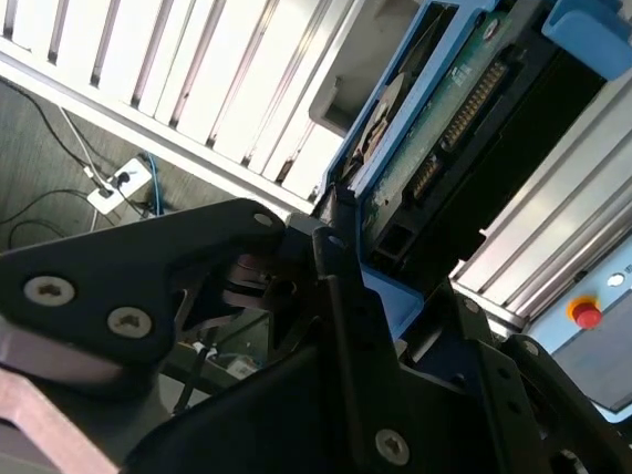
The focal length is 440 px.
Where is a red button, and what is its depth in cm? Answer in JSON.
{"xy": [588, 317], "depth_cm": 49.6}
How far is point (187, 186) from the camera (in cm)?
138.2
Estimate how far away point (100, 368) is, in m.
0.062
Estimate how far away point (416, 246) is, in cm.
12.6
